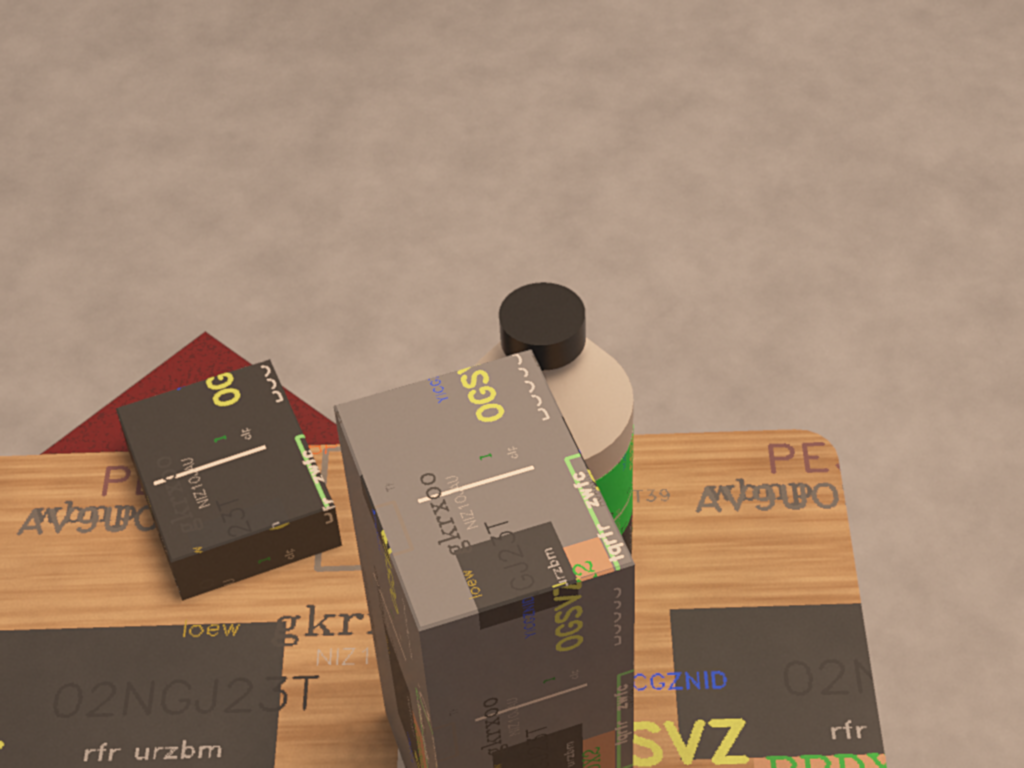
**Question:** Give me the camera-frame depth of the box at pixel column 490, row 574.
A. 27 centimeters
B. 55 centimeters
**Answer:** B

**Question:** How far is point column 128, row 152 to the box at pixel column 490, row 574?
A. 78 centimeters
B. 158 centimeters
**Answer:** B

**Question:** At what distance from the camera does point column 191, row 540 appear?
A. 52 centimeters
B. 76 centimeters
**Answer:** B

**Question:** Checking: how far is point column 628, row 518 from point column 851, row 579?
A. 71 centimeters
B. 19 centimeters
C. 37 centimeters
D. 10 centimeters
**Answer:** D

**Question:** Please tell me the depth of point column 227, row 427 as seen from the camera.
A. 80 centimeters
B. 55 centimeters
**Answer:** A

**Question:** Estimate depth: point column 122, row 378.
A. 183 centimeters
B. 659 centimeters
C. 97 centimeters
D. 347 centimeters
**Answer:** A

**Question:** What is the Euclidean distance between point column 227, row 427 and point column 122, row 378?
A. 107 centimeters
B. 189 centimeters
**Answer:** A

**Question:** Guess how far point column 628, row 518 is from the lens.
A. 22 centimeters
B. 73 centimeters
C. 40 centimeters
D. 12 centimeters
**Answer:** B

